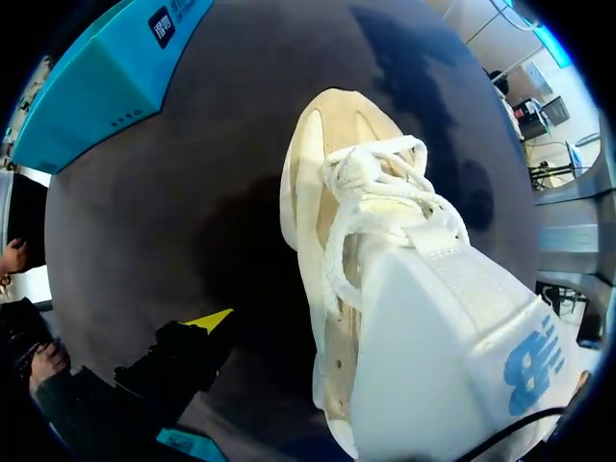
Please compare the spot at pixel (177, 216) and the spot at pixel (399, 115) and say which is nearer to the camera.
the spot at pixel (177, 216)

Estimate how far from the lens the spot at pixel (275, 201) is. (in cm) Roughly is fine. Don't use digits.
sixteen centimetres

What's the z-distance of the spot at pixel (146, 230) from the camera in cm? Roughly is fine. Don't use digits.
fifteen centimetres

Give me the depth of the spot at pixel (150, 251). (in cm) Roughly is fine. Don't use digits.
fifteen centimetres

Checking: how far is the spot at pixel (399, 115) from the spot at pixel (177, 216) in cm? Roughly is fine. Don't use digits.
twenty-five centimetres

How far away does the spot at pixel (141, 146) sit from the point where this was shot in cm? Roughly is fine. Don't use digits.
fifteen centimetres

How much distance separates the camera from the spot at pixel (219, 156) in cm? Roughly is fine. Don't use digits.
sixteen centimetres

